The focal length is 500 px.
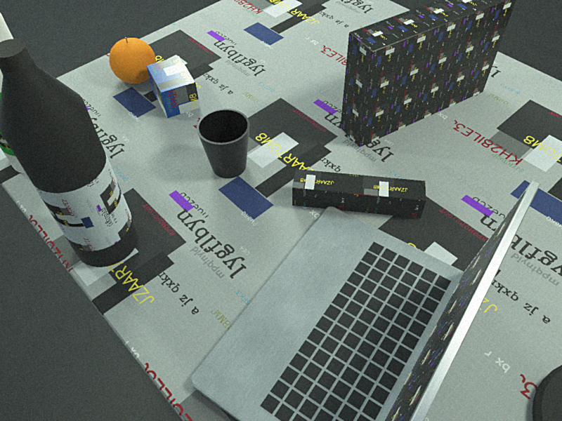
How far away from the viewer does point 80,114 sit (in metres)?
0.521

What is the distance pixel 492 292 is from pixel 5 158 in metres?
0.762

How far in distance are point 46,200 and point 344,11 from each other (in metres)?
0.758

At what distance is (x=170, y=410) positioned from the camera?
1.178 meters

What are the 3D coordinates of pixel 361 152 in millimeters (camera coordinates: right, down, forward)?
(129, -93, 805)

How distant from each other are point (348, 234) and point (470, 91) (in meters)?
0.380

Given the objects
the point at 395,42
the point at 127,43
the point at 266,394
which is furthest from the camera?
the point at 127,43

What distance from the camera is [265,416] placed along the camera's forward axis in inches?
21.36

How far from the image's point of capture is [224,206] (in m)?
0.742

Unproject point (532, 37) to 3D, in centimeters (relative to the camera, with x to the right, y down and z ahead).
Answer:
(104.8, -72.1, 208.7)

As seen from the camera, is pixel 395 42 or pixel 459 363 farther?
pixel 395 42

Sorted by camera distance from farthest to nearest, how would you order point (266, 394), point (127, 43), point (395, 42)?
1. point (127, 43)
2. point (395, 42)
3. point (266, 394)

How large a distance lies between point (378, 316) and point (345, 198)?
178 mm

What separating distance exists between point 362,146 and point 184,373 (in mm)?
445

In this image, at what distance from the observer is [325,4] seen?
1088 mm

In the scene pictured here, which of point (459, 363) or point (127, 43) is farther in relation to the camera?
point (127, 43)

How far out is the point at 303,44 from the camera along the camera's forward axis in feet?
3.268

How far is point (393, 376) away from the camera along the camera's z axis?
566 millimetres

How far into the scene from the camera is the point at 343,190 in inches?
27.65

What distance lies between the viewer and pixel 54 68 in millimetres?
2028

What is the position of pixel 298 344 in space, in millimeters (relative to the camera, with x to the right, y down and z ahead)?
(20, 159, 593)

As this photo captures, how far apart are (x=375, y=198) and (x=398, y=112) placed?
0.181m
